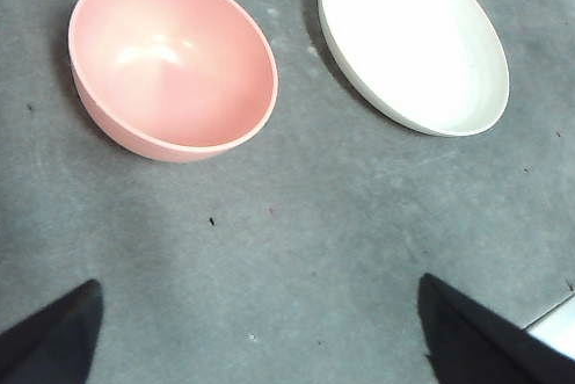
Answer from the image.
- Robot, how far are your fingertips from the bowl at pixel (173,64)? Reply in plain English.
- The bowl at pixel (173,64) lies roughly 25 cm from the fingertips.
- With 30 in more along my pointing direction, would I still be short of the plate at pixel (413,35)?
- no
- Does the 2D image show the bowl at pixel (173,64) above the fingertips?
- Yes.
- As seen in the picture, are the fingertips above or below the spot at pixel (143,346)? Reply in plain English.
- In the picture, the fingertips are above the spot at pixel (143,346).
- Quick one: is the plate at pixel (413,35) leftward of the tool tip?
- no
